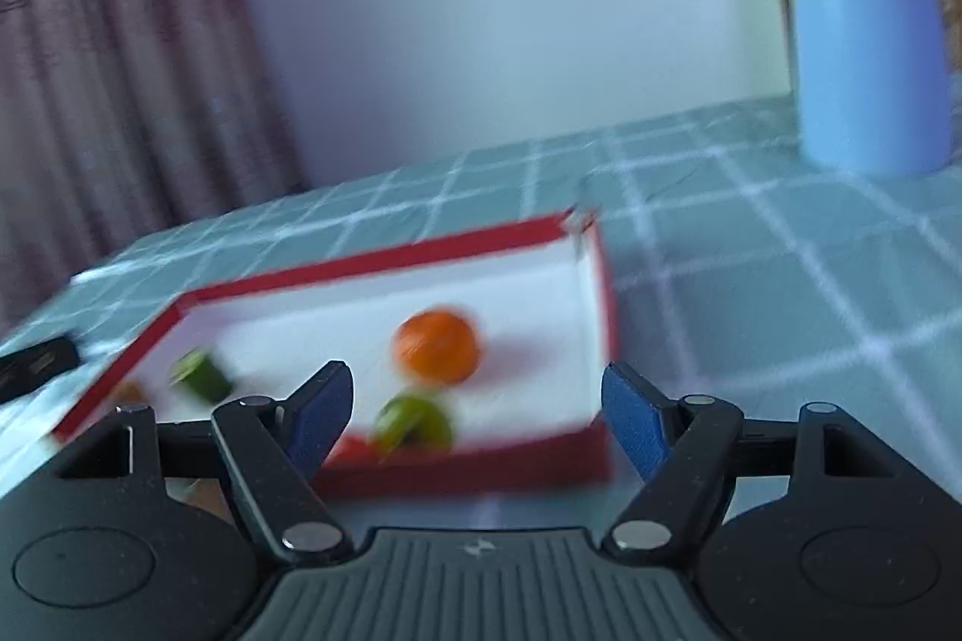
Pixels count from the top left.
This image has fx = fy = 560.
Seen in the photo, is the orange at column 436, row 348 positioned left or right of the blue jug?
Left

is the orange at column 436, row 348 narrow enough for a gripper opening of 20mm? (Y/N)
N

Which way does the blue jug need to move relative to the camera to reach the green tomato at column 410, row 419, farther or closer?
Closer

Horizontal direction for moving the blue jug to the green tomato at column 410, row 419? (left/right)
Left

The orange at column 436, row 348 doesn't move. Which direction in the frame, up or down, does the blue jug have to travel to reach it?
Down

